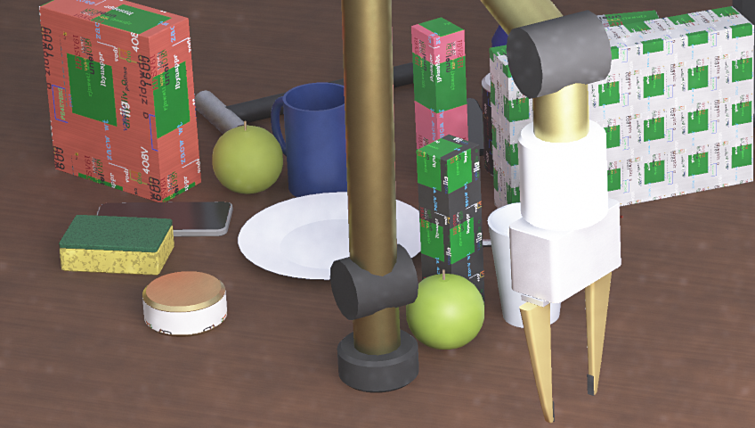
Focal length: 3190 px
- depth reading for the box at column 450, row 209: 3.2 m
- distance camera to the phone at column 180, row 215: 3.5 m
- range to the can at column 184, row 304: 3.2 m
